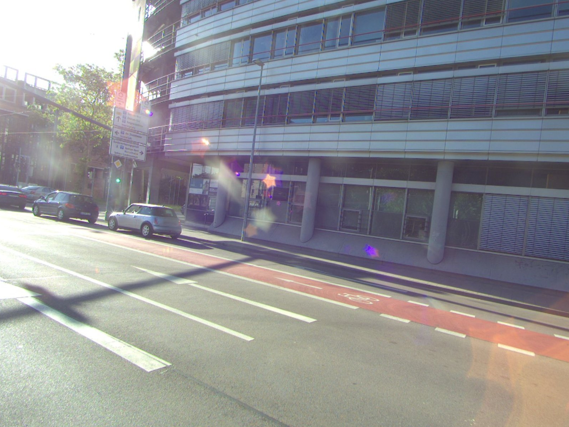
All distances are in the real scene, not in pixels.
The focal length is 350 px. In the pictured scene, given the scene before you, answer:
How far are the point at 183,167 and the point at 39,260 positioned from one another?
22232 millimetres

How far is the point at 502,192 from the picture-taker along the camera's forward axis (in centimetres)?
1288

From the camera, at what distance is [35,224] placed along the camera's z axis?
1527 centimetres

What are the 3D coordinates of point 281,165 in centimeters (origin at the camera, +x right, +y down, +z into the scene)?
(-12, -246, 1883)

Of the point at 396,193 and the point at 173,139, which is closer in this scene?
the point at 396,193

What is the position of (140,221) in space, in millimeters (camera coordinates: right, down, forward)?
(-6224, 347, 15603)

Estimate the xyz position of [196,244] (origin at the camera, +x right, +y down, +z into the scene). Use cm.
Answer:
(-374, 129, 1516)

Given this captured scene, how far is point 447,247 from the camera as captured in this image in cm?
1377

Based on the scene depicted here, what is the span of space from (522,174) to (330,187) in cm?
813

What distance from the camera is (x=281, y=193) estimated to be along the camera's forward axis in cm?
2453

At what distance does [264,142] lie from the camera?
58.8 ft

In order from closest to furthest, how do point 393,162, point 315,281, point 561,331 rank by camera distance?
1. point 561,331
2. point 315,281
3. point 393,162

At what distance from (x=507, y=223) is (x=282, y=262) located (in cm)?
861

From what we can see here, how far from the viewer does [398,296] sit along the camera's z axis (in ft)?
28.7

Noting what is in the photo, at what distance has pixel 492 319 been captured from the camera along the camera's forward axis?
751cm

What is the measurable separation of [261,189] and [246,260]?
8205 mm

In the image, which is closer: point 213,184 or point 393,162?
point 393,162

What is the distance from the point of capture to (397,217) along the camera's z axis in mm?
15185

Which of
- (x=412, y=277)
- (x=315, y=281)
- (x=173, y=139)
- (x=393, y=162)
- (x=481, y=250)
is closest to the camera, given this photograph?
(x=315, y=281)

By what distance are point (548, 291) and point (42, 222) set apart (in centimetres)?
2123

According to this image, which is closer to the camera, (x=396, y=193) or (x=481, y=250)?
(x=481, y=250)

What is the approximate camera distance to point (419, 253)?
46.1ft

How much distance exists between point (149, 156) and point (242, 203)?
1134 centimetres
